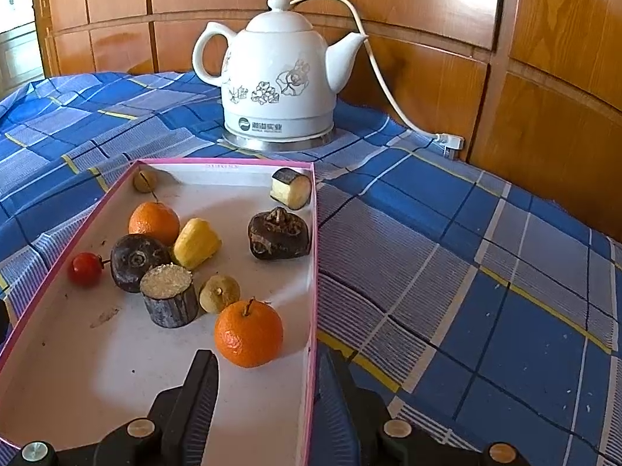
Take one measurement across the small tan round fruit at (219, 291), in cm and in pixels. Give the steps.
Real size ≈ 2.7 cm
Edges: (200, 304), (236, 281)
Apparent size = √((236 - 200)² + (304 - 281)²) = 43 px
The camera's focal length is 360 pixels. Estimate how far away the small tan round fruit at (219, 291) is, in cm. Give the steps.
Distance from the camera = focal length × real size / apparent size = 360 × 2.7 / 43 = 22.6 cm
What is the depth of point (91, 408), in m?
0.184
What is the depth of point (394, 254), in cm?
29.3
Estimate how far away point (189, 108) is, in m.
0.518
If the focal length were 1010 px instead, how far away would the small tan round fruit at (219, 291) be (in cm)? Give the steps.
Distance from the camera = focal length × real size / apparent size = 1010 × 2.7 / 43 = 63.4 cm
